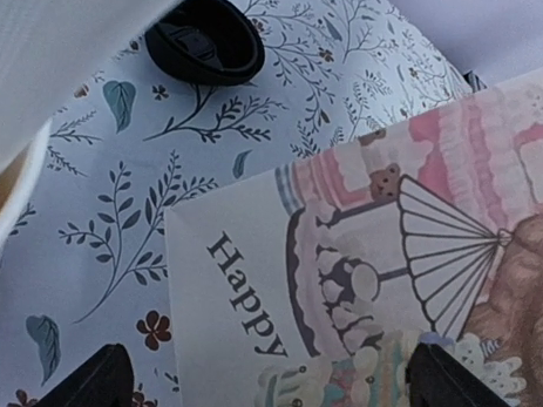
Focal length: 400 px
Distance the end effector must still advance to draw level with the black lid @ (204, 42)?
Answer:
About 21.0 cm along the axis.
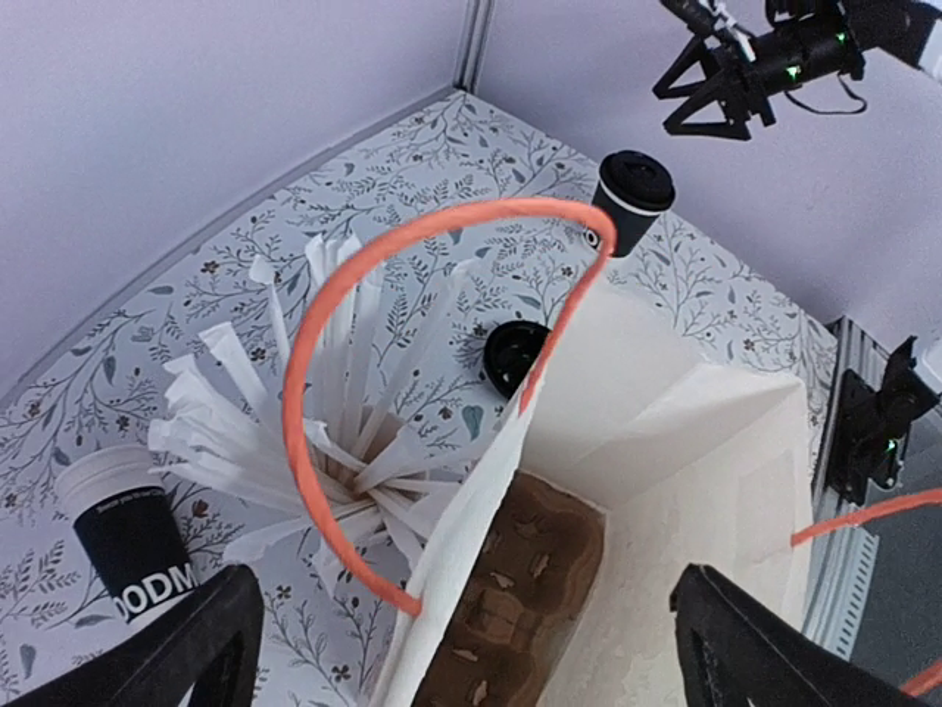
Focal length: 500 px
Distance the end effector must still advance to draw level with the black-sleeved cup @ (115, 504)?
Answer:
About 13.6 cm along the axis.
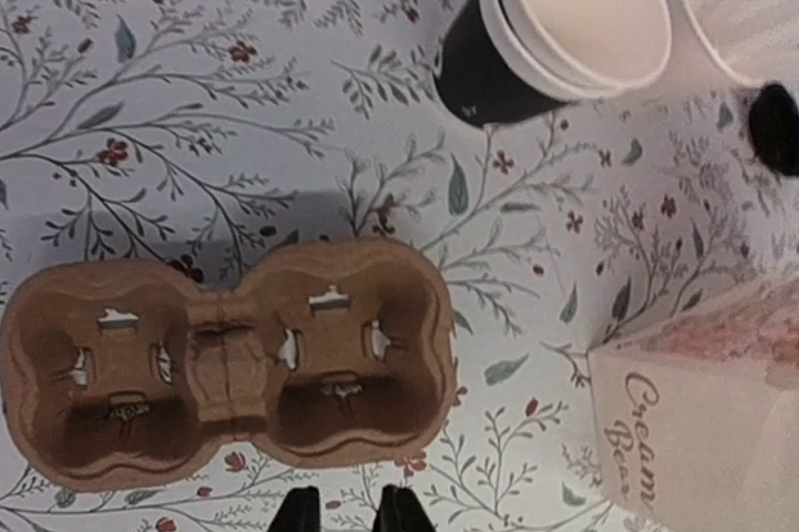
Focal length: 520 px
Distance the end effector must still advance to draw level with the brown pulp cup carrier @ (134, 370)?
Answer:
About 13.4 cm along the axis.
